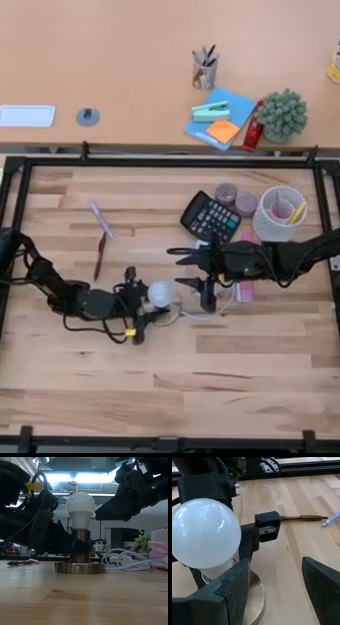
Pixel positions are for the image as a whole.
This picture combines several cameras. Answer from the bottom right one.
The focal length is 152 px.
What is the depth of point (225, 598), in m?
0.06
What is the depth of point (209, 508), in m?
0.12
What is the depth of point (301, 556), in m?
0.27
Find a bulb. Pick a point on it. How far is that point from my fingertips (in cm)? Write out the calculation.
Where the fingertips would meet: at (277, 566), depth ≈ 10.9 cm
Bulb: at (203, 533), depth ≈ 11.0 cm
Ahead = object depth − fingertip depth = 11.0 − 10.9 = 0.1 cm
Right of the fingertips ≈ -5.4 cm
Down from the fingertips ≈ -2.3 cm
Distance = √(ahead² + right² + down²) = √(0.1² + (-5.4)² + (-2.3)²) = 5.9 cm
